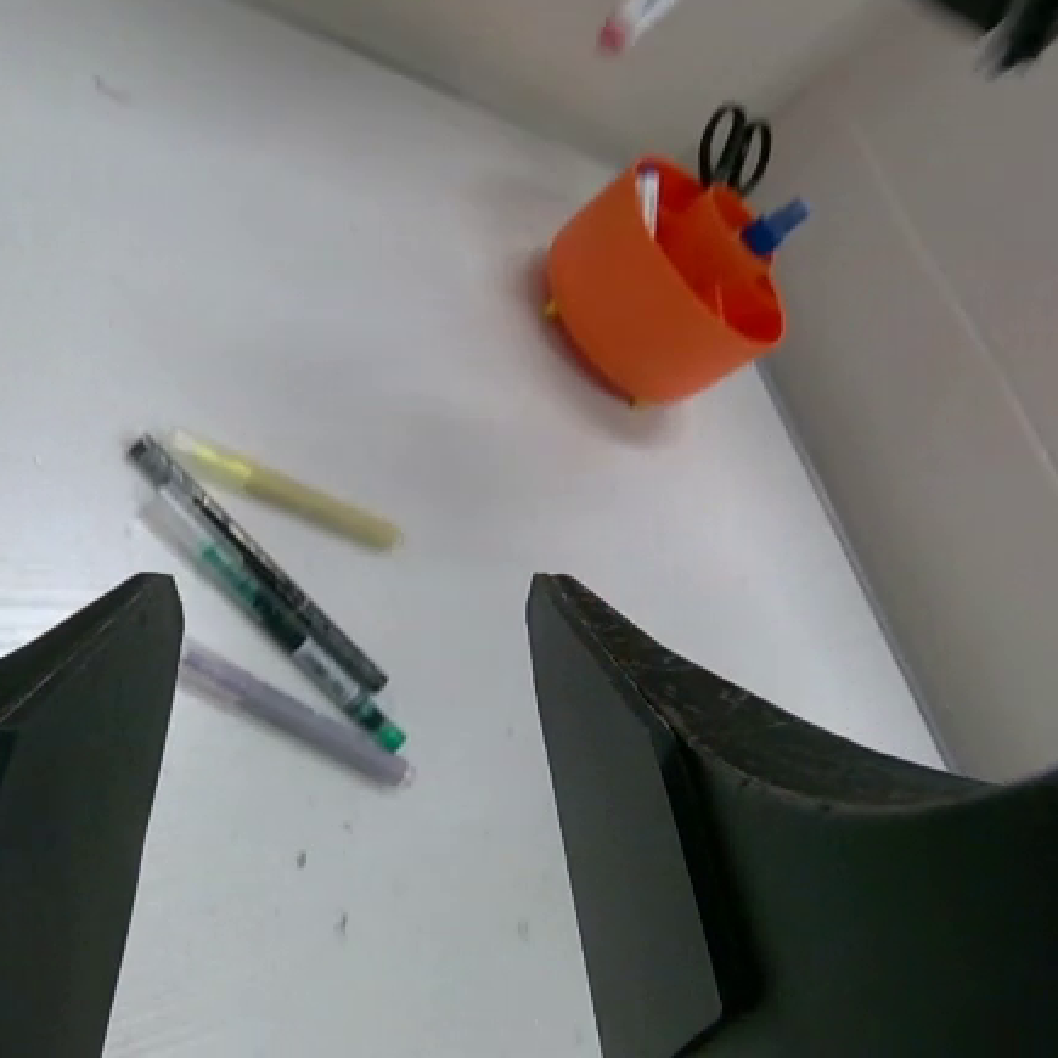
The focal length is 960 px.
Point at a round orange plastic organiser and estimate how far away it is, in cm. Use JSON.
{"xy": [665, 314], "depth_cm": 56.8}
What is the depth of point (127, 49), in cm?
49.2
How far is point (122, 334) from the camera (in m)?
0.40
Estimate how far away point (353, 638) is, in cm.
40.1
